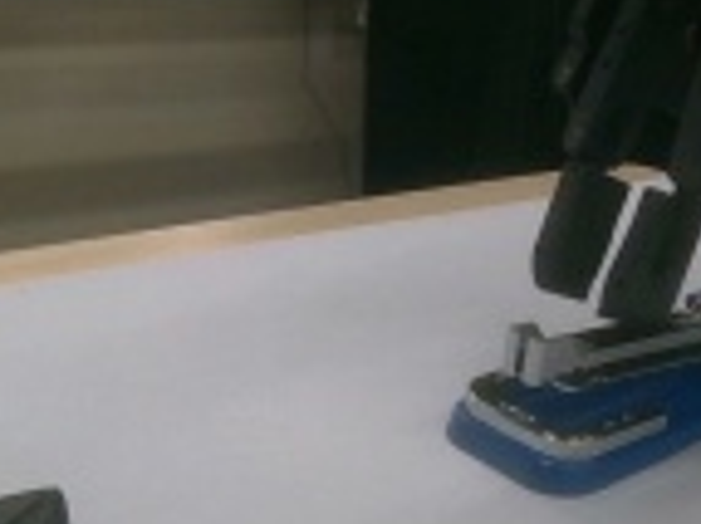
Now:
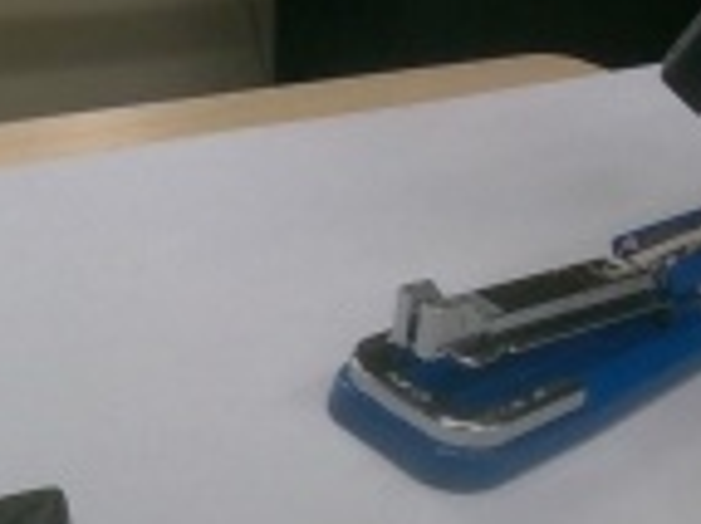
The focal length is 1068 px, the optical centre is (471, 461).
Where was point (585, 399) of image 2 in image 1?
[666, 423]
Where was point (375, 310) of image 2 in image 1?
[485, 355]
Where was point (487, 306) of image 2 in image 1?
[583, 343]
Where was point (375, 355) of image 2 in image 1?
[487, 388]
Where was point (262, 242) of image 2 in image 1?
[379, 312]
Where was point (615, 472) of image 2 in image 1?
[694, 485]
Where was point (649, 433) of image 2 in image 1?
out of view
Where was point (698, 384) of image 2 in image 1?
out of view
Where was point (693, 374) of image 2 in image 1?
out of view
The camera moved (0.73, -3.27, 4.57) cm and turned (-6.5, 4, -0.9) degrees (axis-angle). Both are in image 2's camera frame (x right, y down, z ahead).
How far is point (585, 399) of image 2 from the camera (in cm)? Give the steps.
Match in image 1: (666, 423)
Lens distortion: small
With the camera's turn undone = (666, 423) rotated by (6.5, -4, 0.9) degrees = (593, 304)
Shift in y = 304 - 399 = -95 px
Pixels from centre = 304 - 461 = -157 px
Depth = (focal length * move down - pixels from centre * move ahead) / shift = (1068 * (-3.27) - (-157) * 4.57) / (-95) = (-3492.36 - (-717.49)) / (-95) = -2774.87 / (-95) = 29.2 cm
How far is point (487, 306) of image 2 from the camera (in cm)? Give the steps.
Match in image 1: (583, 343)
Lens distortion: small
With the camera's turn undone = (583, 343) rotated by (6.5, -4, 0.9) degrees = (512, 220)
Shift in y = 220 - 306 = -86 px
Pixels from centre = 220 - 461 = -241 px
Depth = (focal length * move down - pixels from centre * move ahead) / shift = (1068 * (-3.27) - (-241) * 4.57) / (-86) = (-3492.36 - (-1101.37)) / (-86) = -2390.99 / (-86) = 27.8 cm
